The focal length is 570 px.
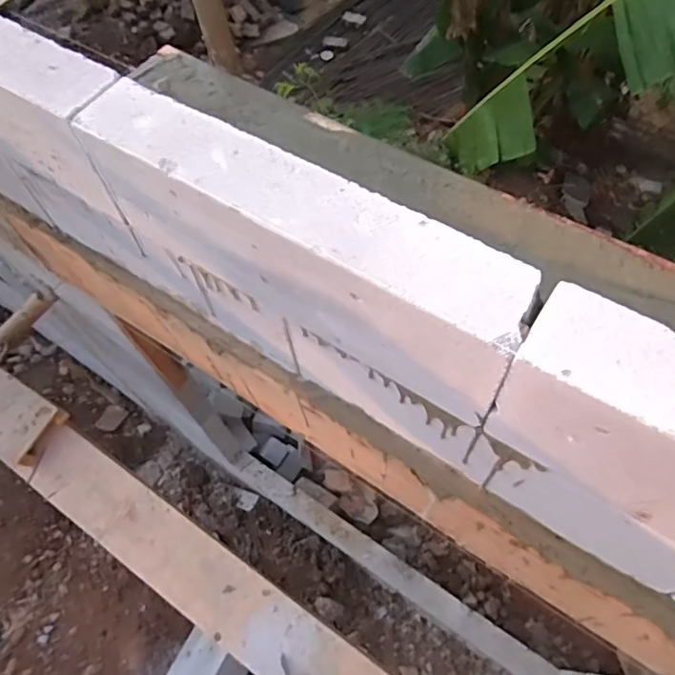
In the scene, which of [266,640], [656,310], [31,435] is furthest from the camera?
[31,435]

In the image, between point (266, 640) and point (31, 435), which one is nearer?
point (266, 640)

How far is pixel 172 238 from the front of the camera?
0.827 m

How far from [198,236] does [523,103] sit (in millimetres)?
1543

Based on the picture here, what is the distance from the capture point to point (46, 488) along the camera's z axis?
1589 millimetres

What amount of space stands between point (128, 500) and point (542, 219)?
1.240 metres

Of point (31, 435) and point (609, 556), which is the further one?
point (31, 435)

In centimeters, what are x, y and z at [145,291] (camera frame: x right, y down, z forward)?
(-37.0, -8.9, 109.1)

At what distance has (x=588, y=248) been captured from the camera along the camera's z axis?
3.640ft

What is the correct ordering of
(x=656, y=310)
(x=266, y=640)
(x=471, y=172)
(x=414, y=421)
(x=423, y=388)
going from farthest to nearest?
(x=471, y=172) > (x=266, y=640) > (x=656, y=310) > (x=414, y=421) > (x=423, y=388)

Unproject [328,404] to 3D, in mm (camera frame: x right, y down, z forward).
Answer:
(-15, 114, 961)

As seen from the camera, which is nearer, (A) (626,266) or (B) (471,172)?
(A) (626,266)

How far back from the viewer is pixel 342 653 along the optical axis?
4.438ft

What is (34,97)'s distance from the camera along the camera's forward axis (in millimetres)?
734

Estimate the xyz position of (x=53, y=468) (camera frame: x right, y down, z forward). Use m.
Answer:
(-0.785, 0.363, 1.569)

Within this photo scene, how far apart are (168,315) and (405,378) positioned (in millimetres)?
616

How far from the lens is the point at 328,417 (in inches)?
38.67

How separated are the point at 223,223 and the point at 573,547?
2.144 feet

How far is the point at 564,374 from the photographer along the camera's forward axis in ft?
1.637

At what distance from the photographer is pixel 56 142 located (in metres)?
0.795

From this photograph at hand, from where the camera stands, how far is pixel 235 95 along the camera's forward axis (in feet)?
4.840

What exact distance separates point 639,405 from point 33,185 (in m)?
1.031

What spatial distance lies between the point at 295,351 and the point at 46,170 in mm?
499
